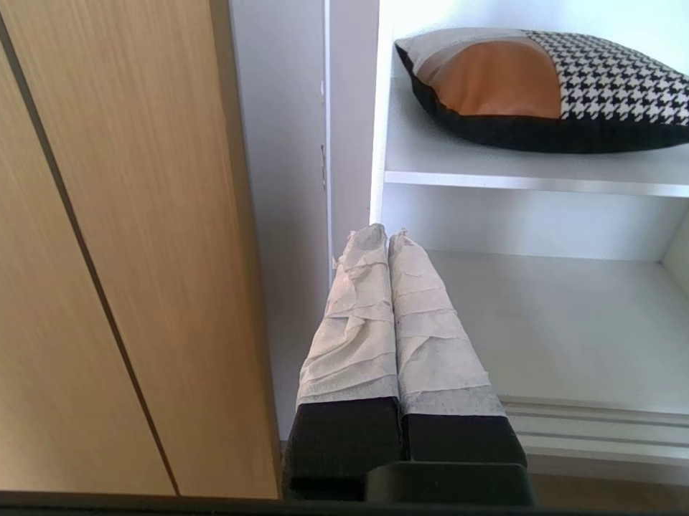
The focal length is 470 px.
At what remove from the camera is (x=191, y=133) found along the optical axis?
0.385m

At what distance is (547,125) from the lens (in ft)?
2.098

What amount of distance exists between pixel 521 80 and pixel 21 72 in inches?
22.70

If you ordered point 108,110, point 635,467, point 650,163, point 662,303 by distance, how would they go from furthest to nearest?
point 662,303 → point 635,467 → point 650,163 → point 108,110

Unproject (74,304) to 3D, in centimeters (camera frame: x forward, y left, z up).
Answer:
(50.6, 29.5, -5.0)

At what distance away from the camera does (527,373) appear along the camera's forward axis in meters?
0.926

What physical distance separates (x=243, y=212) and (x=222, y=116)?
0.098 m

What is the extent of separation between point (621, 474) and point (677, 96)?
2.122ft

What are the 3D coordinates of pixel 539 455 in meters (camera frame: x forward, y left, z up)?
(0.825, -0.344, -0.349)

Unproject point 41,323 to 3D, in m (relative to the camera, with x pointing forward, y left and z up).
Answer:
(0.526, 0.345, -0.075)

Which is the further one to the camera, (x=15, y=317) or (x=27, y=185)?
(x=15, y=317)

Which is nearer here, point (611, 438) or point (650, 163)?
point (650, 163)

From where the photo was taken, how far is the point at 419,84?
2.378ft

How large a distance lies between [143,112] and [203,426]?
16.72 inches

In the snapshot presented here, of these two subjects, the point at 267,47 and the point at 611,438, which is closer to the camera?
the point at 267,47

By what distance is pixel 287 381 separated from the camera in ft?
2.375

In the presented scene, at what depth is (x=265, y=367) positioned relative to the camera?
0.580m

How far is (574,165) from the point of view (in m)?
0.662

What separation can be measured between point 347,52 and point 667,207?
993 mm

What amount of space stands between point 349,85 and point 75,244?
1.030 ft

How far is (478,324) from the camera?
1.031 meters

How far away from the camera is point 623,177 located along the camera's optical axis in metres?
0.643

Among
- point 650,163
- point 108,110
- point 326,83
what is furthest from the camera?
point 650,163
